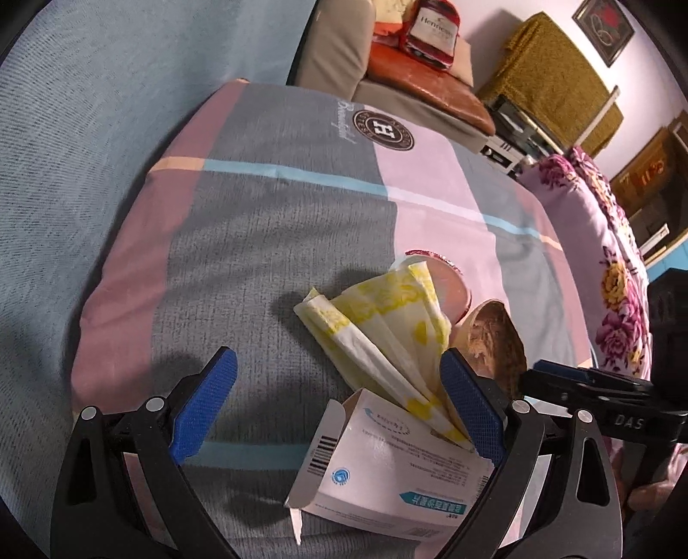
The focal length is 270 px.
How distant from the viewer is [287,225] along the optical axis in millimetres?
177

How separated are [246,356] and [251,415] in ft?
0.106

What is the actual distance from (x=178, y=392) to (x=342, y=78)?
1.030 m

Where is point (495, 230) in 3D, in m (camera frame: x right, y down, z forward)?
(0.187, -0.058, 0.267)

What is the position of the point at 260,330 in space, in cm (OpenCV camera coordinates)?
(-4.3, 2.8, 14.3)

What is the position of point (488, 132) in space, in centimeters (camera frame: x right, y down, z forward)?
(67.1, -65.4, 89.6)

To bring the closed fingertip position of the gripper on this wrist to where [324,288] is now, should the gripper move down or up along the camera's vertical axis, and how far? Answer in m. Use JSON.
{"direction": "up", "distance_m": 0.030}

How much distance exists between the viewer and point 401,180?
0.243 meters

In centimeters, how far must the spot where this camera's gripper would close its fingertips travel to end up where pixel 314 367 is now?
2.3

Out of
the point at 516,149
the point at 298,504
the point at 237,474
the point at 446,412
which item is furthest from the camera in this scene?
the point at 516,149

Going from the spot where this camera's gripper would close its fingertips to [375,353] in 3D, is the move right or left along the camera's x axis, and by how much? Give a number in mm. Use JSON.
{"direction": "right", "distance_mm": 21}

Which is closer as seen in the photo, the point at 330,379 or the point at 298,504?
the point at 298,504

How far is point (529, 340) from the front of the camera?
8.39 inches

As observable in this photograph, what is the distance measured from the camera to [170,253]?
0.461ft

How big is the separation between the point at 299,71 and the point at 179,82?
29.17 inches

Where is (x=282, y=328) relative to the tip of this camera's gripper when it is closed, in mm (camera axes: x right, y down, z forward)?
(-31, -7, 17)

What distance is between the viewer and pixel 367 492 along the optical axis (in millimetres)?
97

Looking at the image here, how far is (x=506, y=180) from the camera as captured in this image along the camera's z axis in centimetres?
35.6

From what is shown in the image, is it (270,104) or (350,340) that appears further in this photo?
(270,104)

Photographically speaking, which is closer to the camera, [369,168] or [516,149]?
[369,168]

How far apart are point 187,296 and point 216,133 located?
156 mm

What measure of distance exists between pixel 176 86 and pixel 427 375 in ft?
1.228

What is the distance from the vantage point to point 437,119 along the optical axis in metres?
0.872

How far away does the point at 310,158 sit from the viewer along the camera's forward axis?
0.215 m

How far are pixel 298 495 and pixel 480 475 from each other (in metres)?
0.125

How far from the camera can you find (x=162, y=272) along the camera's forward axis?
13.4cm

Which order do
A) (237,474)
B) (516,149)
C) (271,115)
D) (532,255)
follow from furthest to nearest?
(516,149) → (532,255) → (271,115) → (237,474)
